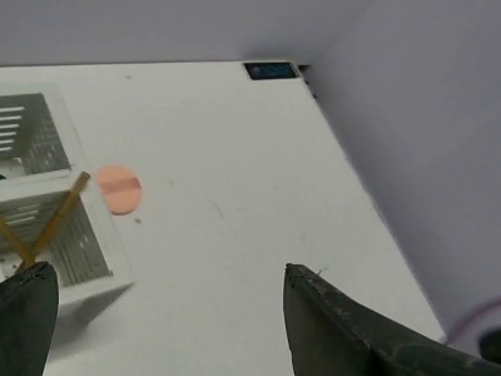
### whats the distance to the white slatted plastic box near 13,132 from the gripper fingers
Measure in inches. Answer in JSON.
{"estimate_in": 13.6}

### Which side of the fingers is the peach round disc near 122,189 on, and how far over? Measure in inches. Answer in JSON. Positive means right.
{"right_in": -2.7}

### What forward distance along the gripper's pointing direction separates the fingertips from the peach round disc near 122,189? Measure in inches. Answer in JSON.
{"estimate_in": 11.5}

